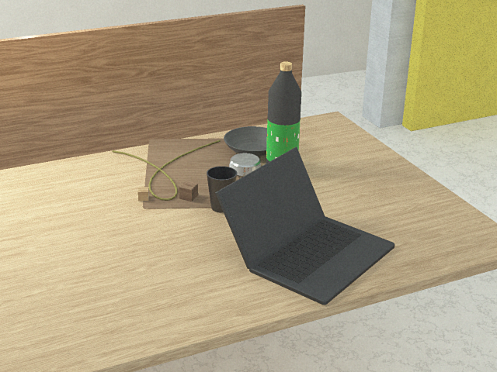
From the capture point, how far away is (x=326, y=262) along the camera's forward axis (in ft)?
6.154

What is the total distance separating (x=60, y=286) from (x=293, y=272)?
509 mm

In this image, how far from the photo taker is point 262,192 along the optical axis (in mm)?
1921

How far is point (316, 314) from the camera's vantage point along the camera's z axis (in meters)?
1.741

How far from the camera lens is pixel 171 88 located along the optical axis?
2.693 metres

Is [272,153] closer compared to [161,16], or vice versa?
[272,153]

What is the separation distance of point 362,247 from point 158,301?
50.1 centimetres

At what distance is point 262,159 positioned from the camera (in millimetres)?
2364

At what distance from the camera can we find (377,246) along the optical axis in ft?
6.368

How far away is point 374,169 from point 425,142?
2.096 meters

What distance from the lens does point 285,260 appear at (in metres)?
1.881

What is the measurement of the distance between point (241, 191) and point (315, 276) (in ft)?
0.833

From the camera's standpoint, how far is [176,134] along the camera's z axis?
9.109 feet

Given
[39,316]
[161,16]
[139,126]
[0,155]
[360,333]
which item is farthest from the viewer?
[161,16]

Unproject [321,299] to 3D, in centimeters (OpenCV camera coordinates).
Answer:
(15.3, 23.9, 175.0)

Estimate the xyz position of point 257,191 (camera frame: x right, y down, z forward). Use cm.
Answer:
(2.1, 1.2, 191.2)

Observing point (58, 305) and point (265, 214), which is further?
point (265, 214)
